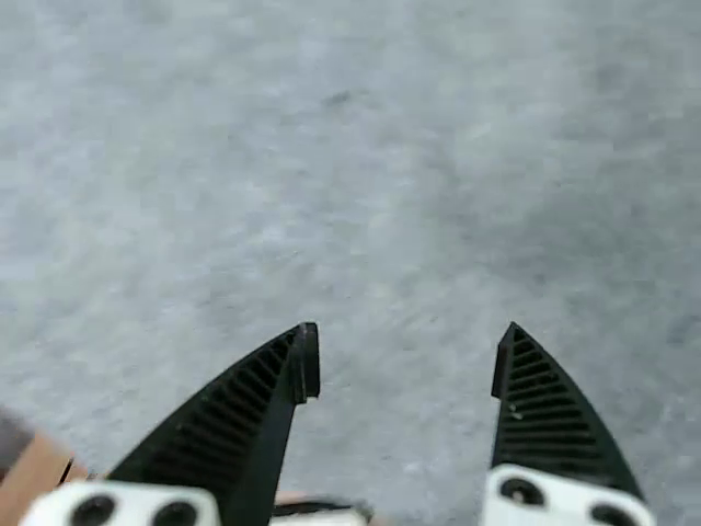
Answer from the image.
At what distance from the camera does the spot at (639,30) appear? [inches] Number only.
6.4
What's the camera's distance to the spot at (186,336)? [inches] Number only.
8.4
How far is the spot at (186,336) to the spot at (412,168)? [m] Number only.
0.117
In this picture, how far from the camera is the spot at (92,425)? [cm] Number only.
23.8
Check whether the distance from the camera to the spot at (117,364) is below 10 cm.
No.
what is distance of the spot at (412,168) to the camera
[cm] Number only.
18.2
